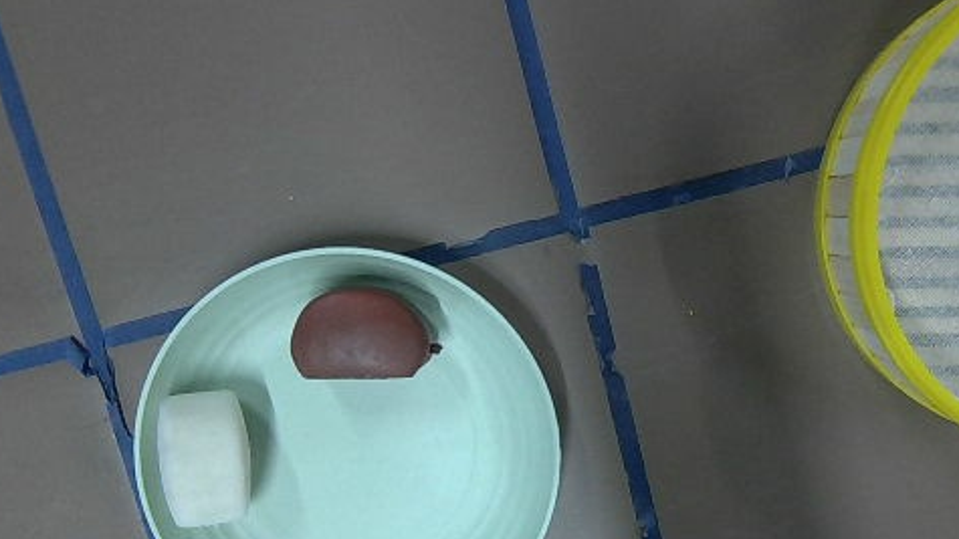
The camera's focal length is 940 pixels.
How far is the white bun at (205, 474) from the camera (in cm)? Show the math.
Actual span ≈ 6.3 cm
Edges: (198, 391), (210, 526)
Span in pixels = √((210 − 198)² + (526 − 391)²) = 136 px
Distance = focal length × actual span / span in pixels = 940 × 6.3 / 136 = 43.5 cm
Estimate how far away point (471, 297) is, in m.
0.430
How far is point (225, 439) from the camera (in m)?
0.434
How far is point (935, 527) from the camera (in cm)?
47.9
